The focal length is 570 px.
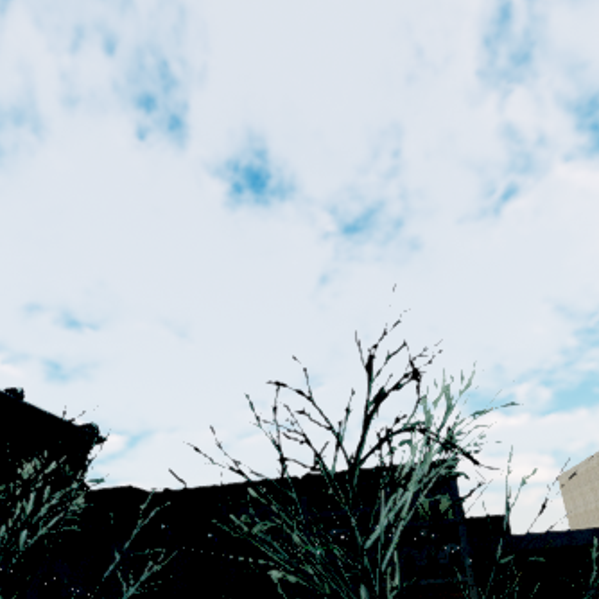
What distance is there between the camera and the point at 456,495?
82.8 feet

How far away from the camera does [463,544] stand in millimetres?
24235

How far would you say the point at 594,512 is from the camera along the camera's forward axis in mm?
34339

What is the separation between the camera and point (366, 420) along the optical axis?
583 centimetres
